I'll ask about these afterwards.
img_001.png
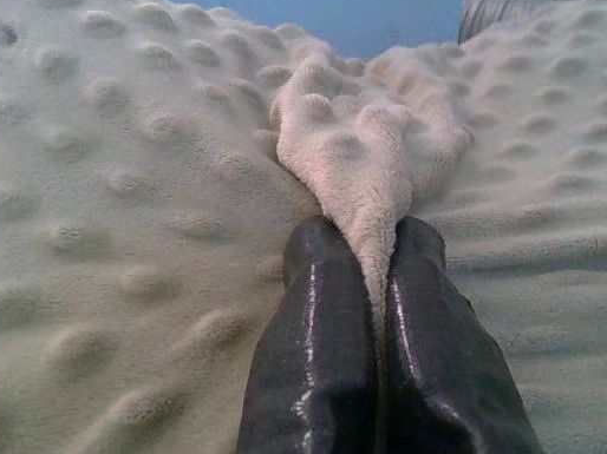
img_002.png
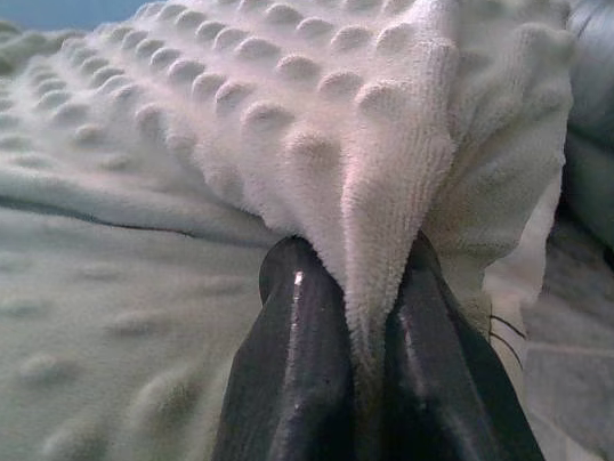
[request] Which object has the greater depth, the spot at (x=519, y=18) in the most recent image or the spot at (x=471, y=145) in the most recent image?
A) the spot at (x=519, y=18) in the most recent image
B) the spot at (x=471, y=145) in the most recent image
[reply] A) the spot at (x=519, y=18) in the most recent image
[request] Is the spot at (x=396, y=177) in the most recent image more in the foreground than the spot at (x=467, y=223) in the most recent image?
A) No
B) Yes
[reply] B) Yes
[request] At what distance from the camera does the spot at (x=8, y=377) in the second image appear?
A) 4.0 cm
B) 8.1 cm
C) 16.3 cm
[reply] B) 8.1 cm
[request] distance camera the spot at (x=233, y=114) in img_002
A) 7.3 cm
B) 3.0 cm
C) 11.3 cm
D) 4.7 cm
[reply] C) 11.3 cm
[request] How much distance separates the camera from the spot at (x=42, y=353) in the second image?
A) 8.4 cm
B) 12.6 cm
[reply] A) 8.4 cm
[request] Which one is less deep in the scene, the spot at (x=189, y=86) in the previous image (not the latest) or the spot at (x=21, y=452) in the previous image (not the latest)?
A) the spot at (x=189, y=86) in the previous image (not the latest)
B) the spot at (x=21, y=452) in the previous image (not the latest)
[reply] B) the spot at (x=21, y=452) in the previous image (not the latest)
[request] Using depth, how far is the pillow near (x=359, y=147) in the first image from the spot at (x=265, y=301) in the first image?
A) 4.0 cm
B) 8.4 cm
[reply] A) 4.0 cm
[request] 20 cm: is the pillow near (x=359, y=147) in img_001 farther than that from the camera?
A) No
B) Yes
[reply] A) No
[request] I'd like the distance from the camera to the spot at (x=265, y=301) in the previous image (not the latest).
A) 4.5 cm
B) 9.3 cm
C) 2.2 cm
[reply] B) 9.3 cm
